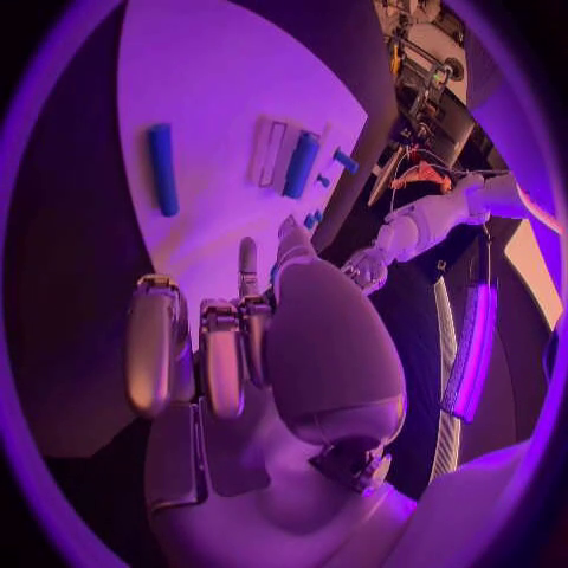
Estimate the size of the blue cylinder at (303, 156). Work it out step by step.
Physical span: about 6.1 cm
Edges: (289, 197), (311, 134)
Span in the image = sqrt((311 - 289)^2 + (197 - 134)^2) = 67 px
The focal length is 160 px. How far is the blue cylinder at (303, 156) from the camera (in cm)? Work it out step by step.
Depth = focal length * physical span / span in the image = 160 * 6.1 / 67 = 14.6 cm
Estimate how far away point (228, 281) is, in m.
0.23
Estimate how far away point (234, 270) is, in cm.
22.7
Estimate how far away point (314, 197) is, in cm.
28.1
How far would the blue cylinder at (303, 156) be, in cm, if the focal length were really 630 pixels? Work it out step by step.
Depth = focal length * physical span / span in the image = 630 * 6.1 / 67 = 57.4 cm
